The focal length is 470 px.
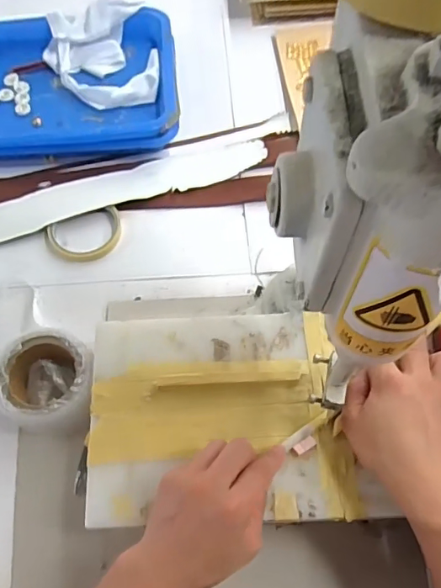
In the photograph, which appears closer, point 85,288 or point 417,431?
point 417,431

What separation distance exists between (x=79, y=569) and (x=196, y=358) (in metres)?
0.227

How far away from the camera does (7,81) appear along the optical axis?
69.7 centimetres

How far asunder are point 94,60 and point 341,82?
0.550 metres

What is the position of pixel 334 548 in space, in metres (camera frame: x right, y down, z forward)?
(0.107, 0.238, 0.400)

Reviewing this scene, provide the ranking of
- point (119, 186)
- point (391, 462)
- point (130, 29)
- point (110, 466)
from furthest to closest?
point (130, 29)
point (119, 186)
point (110, 466)
point (391, 462)

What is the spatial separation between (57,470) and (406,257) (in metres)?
0.379

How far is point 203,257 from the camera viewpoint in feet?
1.919

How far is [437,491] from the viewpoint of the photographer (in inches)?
12.79

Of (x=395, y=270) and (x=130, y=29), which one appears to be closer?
(x=395, y=270)

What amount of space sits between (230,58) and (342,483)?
61.3cm

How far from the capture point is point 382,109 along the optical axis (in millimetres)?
224

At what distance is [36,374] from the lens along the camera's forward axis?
18.77 inches

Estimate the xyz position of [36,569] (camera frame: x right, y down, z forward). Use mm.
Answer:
(-172, 255, 386)

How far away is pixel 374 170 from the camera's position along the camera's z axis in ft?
0.642

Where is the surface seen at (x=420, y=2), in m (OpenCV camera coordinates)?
(0.084, -0.117, 0.238)

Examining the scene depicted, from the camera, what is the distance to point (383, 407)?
1.172 feet

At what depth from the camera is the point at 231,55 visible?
759 mm

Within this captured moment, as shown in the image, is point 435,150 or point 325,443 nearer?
point 435,150

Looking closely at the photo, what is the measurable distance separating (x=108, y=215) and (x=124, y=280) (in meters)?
0.093

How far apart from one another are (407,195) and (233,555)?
25.7cm

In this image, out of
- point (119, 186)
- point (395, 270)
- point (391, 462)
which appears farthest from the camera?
point (119, 186)

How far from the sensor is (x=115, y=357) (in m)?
0.441
